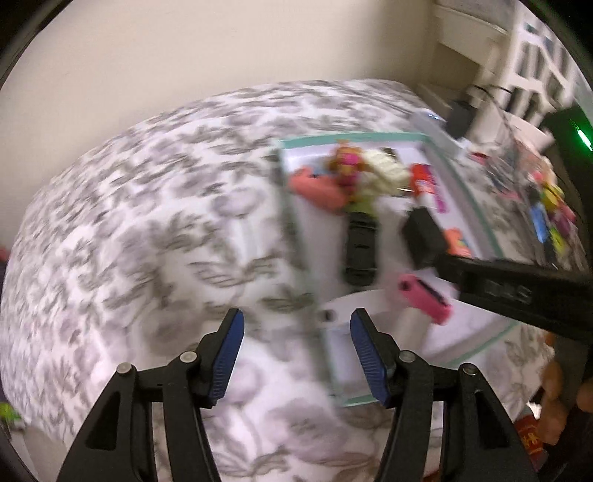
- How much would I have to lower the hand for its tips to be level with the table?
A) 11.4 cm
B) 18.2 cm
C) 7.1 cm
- C
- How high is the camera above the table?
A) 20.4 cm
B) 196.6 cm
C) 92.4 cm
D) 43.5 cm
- A
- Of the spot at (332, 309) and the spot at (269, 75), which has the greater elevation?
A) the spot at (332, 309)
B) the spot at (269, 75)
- A
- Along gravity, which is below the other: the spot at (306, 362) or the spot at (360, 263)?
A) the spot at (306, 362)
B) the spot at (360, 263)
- A
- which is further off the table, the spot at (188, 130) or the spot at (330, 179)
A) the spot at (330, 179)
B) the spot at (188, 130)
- A
